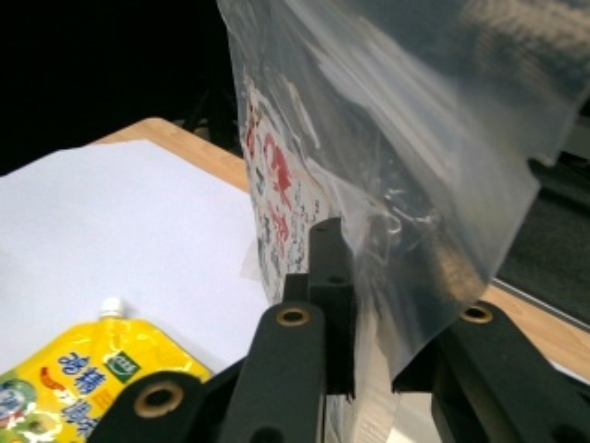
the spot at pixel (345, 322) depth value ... 8cm
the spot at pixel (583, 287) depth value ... 129cm
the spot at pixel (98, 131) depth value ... 139cm
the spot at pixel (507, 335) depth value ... 6cm
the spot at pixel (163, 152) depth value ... 64cm
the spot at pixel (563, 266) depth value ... 136cm
